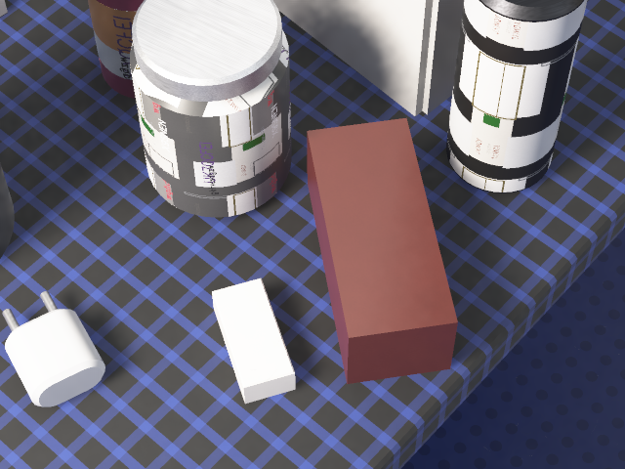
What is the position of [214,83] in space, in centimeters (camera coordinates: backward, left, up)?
(-62.7, 4.2, 6.5)

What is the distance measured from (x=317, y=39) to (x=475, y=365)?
0.687 ft

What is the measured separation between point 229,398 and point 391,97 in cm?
19.1

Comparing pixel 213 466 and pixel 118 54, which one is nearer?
pixel 213 466

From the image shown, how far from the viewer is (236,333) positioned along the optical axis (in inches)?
25.89

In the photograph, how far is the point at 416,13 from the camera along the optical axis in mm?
688

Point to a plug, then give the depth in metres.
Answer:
(53, 355), 0.644 metres

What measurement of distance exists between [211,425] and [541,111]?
0.681 ft

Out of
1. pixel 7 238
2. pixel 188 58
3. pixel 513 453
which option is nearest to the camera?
pixel 188 58

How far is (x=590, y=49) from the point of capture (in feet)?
2.535

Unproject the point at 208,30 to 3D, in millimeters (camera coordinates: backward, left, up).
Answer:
(-642, 46, 90)

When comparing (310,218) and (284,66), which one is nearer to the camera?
(284,66)

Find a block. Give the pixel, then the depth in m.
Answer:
[380, 251], 0.651 m

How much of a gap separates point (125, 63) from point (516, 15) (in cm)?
21.7

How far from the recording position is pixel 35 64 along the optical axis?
0.768 meters

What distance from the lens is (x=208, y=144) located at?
657 millimetres

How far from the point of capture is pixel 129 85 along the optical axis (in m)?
0.747

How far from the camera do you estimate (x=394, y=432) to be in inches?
25.54

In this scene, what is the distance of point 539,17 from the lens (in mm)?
611
